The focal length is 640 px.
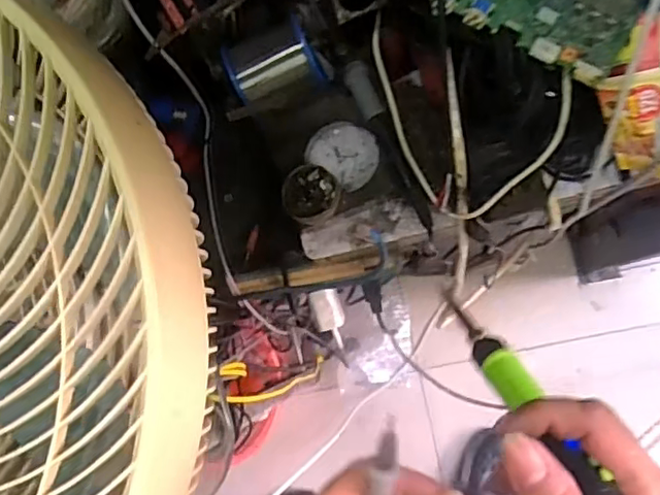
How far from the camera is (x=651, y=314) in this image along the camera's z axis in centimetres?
128.2

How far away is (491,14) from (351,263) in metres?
0.288

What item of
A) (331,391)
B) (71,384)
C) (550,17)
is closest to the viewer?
(71,384)

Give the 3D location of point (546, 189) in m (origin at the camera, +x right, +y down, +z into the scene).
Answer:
(0.171, -0.046, 0.504)

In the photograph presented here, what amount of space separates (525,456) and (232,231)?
1.417ft

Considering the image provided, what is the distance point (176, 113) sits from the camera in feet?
2.149

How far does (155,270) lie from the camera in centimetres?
24.5

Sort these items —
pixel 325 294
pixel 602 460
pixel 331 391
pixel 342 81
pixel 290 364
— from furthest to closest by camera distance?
pixel 331 391, pixel 290 364, pixel 325 294, pixel 342 81, pixel 602 460

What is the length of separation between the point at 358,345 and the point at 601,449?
98.9 centimetres

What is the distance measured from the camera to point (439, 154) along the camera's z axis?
1.596 ft

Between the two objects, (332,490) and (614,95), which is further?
(614,95)

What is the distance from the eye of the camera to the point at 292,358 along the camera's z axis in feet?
3.659

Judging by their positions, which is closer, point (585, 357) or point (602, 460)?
point (602, 460)

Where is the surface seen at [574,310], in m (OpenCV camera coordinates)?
(0.499, 0.129, 1.296)

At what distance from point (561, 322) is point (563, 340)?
3.8 centimetres

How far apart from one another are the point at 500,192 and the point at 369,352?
2.763 ft

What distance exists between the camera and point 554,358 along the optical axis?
1.294 m

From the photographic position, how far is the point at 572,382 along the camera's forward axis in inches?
50.74

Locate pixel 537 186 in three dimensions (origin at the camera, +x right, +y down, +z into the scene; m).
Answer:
(0.165, -0.049, 0.506)

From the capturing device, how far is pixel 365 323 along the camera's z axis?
1.273 m

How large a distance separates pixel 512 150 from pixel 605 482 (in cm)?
26.9

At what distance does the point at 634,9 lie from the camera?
1.325 ft

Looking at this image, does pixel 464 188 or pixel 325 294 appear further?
pixel 325 294
